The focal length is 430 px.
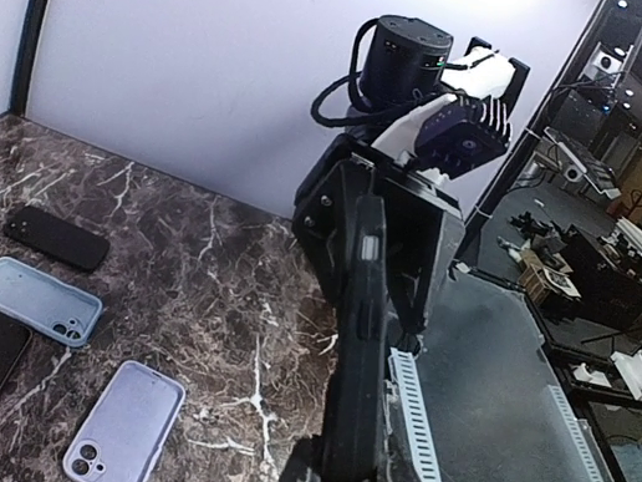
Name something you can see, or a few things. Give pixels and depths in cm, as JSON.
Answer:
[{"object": "phone", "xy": [126, 431], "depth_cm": 35.5}, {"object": "light blue case", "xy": [37, 300], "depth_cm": 41.4}]

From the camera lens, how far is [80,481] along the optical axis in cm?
28.8

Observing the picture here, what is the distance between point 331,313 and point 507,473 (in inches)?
14.18

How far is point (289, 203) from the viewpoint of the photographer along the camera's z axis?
87.0 cm

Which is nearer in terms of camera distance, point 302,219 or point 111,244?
point 302,219

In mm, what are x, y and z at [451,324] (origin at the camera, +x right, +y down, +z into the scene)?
(242, 157, 763)

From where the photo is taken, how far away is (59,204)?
556 millimetres

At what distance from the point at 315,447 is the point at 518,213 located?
16.205ft

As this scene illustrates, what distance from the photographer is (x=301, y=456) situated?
0.267 ft

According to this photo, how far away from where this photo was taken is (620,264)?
322.4 centimetres

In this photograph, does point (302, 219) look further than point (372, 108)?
No

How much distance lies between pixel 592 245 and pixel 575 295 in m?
0.561

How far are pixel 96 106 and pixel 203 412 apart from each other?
64.7cm

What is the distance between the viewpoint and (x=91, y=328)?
426mm

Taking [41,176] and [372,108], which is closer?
[372,108]

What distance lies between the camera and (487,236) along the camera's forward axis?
12.085 ft

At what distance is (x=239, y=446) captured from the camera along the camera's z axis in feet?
1.325

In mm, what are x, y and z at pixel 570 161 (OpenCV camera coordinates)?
(486, -153, 725)
